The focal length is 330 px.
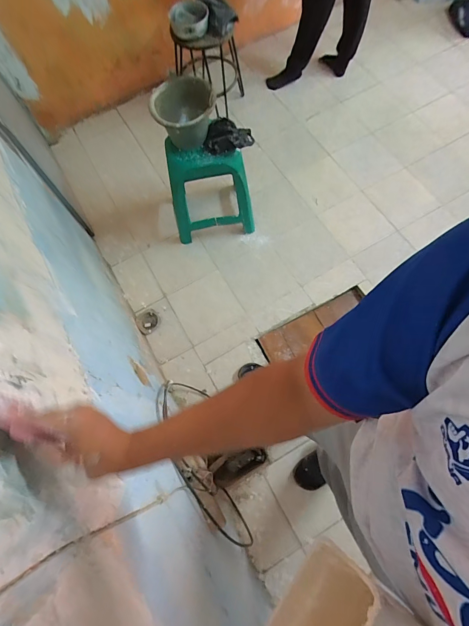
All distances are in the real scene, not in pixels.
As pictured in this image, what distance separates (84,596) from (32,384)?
27.6 centimetres

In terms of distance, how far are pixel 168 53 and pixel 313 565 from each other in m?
2.55

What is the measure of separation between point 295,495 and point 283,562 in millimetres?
237

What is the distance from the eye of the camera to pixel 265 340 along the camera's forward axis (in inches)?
61.65

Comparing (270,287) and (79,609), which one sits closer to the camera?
(79,609)

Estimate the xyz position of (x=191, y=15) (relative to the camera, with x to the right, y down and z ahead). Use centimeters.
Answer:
(-22.5, -156.3, 171.7)

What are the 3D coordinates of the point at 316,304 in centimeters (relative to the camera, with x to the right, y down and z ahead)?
(40.6, -4.3, 162.7)

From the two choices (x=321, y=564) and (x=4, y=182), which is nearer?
(x=321, y=564)

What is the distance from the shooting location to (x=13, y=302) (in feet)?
1.87

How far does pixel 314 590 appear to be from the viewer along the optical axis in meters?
0.39

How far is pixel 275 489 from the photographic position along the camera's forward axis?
1.31 meters

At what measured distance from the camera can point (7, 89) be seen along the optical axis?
181.3cm

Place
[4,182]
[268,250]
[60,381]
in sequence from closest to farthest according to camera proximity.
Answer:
[60,381], [4,182], [268,250]

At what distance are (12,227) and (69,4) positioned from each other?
66.14 inches

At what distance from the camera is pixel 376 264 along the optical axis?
1.69m

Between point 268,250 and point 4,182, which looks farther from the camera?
point 268,250

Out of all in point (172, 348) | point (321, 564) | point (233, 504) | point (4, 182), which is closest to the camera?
point (321, 564)

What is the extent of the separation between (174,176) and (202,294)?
0.58m

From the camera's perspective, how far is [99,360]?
828 millimetres

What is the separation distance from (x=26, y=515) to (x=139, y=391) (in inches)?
26.85

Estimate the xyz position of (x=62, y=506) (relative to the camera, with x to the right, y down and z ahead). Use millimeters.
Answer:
(-217, 244, 413)

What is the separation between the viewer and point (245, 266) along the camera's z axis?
1708mm

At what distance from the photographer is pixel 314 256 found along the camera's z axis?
5.674 feet
